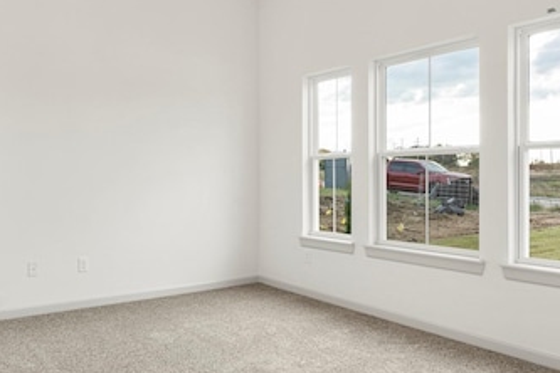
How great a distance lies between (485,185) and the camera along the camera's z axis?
150 inches

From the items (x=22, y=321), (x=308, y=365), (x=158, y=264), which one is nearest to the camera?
(x=308, y=365)

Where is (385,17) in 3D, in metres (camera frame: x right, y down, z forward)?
(0.84, -1.37, 4.39)

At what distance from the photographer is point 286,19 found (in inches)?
211

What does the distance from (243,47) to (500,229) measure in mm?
3187

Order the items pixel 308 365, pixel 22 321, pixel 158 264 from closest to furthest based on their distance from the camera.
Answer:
pixel 308 365
pixel 22 321
pixel 158 264

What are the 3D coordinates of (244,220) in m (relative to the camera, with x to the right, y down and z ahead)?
(-0.40, 0.37, 5.65)

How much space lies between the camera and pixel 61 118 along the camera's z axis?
4320 millimetres

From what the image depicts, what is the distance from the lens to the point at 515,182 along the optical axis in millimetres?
3694

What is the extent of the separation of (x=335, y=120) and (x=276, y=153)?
78 cm

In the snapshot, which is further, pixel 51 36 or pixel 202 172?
pixel 202 172

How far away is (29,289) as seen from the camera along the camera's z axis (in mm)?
4145

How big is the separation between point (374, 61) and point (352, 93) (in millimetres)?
336

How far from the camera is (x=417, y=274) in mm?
4197

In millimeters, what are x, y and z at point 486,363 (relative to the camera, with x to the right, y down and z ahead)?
(1263, 1104, 3476)

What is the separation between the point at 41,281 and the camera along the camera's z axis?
4.21 metres

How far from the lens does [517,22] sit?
3590mm

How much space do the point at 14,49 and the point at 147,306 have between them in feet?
8.14

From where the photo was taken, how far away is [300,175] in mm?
5283

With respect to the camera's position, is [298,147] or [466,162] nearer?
[466,162]

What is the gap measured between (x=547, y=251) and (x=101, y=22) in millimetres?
3927

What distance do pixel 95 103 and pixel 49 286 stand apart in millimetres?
1656

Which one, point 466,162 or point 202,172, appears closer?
point 466,162
